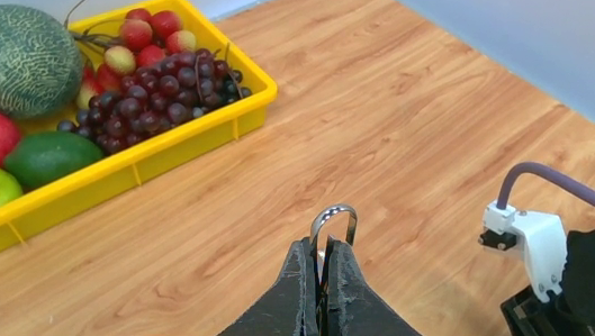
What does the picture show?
A gripper holds a curved metal object above a wood-grain table, with a yellow tray of fruit at the upper left and part of a white and black device at the right.

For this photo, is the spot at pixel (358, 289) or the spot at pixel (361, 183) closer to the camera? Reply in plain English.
Looks like the spot at pixel (358, 289).

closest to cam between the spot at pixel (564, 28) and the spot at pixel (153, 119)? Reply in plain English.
The spot at pixel (153, 119) is nearer.

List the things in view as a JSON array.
["yellow tray", "melon", "bunch of grapes", "red and yellow fruits", "green fruits", "wood-grain table", "gripper", "curved metal object", "white and black device with a cable"]

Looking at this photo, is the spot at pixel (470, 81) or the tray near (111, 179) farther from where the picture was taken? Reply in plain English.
The spot at pixel (470, 81).

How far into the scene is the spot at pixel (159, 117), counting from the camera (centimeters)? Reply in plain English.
51.9 cm from the camera.

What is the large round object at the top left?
A green netted melon

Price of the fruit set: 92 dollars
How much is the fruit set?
The fruit set costs 92 dollars.

